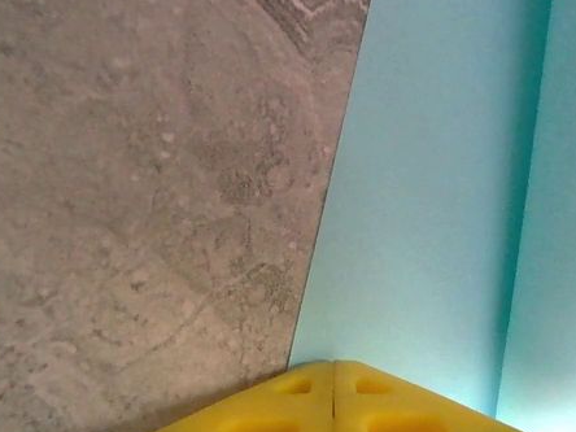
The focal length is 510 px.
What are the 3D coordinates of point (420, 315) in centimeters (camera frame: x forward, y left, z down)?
(10.3, -2.7, 2.0)

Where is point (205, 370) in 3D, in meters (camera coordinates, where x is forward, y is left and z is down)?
(0.081, 0.013, 0.024)

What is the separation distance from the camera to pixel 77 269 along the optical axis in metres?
0.067

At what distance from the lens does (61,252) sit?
66 millimetres

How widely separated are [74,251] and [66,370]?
0.017 m

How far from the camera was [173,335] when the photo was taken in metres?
0.077

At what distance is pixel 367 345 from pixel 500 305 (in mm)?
37

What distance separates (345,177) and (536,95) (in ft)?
0.154

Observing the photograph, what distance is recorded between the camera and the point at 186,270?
0.075 m

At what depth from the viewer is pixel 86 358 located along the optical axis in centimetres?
7.1

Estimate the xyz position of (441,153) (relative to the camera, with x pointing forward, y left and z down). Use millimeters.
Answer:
(93, -29, -12)

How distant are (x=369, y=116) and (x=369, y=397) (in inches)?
1.72

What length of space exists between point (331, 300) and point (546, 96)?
55mm

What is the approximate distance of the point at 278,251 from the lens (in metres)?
0.081

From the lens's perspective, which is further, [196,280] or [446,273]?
[446,273]

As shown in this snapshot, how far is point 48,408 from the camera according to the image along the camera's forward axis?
2.79 inches

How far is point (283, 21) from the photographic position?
0.231 ft

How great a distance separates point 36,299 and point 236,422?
3.1cm

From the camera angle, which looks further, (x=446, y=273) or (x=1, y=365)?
(x=446, y=273)

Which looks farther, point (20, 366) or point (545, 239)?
point (545, 239)

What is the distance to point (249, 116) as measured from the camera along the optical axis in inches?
2.85
